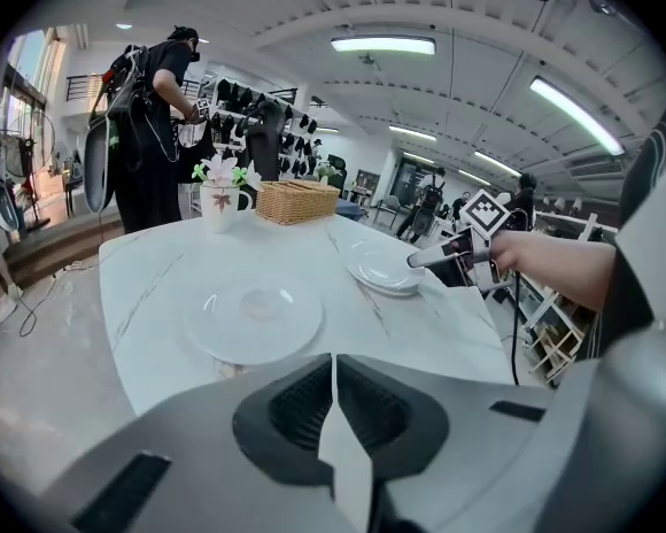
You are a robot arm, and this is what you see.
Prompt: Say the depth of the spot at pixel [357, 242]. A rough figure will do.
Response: Close to 0.46 metres.

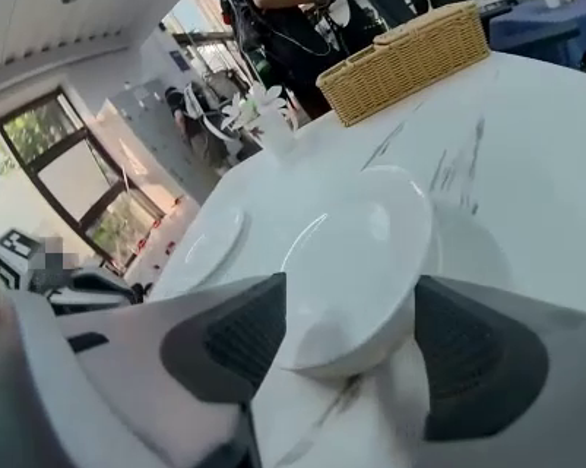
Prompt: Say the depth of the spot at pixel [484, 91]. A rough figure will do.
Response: Close to 0.17 metres.

